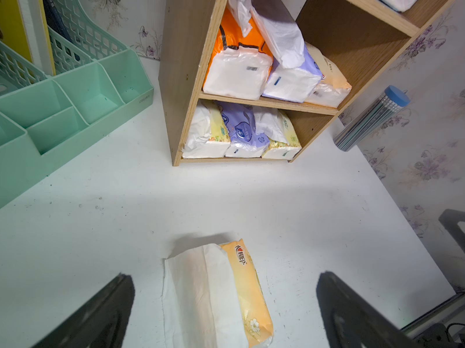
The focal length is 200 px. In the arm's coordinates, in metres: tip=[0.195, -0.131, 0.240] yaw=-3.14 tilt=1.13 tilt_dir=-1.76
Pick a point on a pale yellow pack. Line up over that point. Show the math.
Pale yellow pack: pixel (258, 323)
Where the gripper would land: (163, 307)
Offset right in the image: about 0.120 m
Offset up in the image: about -0.016 m
Image right, in the arm's axes = (cos(yaw), sin(yaw)) = (cos(-3.14), sin(-3.14)) = (-1.000, -0.002)
Image up, in the arm's axes = (-sin(yaw), cos(yaw)) = (0.002, -1.000)
Move = offset right * image right + offset up * image up = 0.120 * (-1.000, -0.002) + (-0.016) * (0.002, -1.000) = (-0.120, 0.016) m
Target = tip + move = (0.195, -0.131) + (-0.120, 0.016) = (0.075, -0.115) m
Length of the move = sqrt((-0.120)^2 + 0.016^2) = 0.121 m
Lined up already (within 0.02 m)? 0.121 >= 0.02, so no
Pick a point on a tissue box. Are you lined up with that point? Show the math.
Tissue box: pixel (279, 150)
Where the gripper would land: (163, 307)
Offset right in the image: about 0.201 m
Offset up in the image: about 0.288 m
Image right, in the arm's axes = (cos(yaw), sin(yaw)) = (cos(-3.14), sin(-3.14)) = (-1.000, -0.002)
Image up, in the arm's axes = (-sin(yaw), cos(yaw)) = (0.002, -1.000)
Move = offset right * image right + offset up * image up = 0.201 * (-1.000, -0.002) + 0.288 * (0.002, -1.000) = (-0.200, -0.288) m
Target = tip + move = (0.195, -0.131) + (-0.200, -0.288) = (-0.005, -0.419) m
Length of the move = sqrt((-0.200)^2 + (-0.288)^2) = 0.351 m
Lined up (within 0.02 m)? 0.351 >= 0.02, so no
